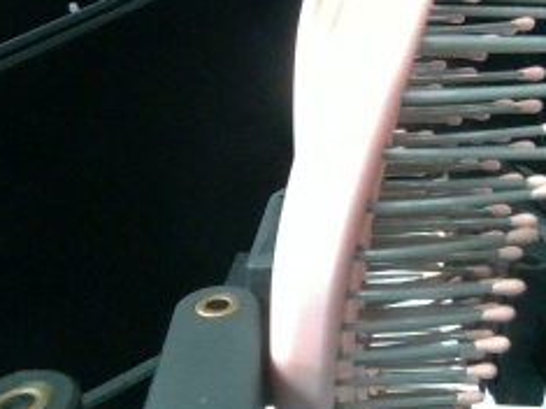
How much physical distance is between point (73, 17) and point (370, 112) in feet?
3.387

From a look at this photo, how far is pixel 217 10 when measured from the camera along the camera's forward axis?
43.21 inches

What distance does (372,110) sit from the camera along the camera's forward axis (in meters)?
0.059

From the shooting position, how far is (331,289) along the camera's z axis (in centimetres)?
6.5

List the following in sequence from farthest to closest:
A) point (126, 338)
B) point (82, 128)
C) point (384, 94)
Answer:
point (126, 338), point (82, 128), point (384, 94)

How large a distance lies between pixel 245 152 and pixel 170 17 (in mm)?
333

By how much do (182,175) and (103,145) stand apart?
176 mm

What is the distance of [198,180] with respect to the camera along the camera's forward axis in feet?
3.830

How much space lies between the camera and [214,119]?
3.781ft

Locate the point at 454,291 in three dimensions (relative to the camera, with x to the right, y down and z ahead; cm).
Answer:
(2.7, 1.3, 7.2)

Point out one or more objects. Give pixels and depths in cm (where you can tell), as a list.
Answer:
- hairbrush (354, 154): 6.1 cm
- bristles (493, 154)

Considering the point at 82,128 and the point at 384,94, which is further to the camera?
the point at 82,128

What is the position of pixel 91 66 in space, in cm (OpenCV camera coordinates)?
(-34.0, -26.4, 100.5)

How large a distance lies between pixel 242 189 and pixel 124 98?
335 millimetres

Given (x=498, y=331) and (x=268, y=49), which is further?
(x=268, y=49)

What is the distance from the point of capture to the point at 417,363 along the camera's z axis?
76 mm

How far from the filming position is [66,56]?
3.211 ft

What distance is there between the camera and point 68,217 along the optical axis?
3.463ft
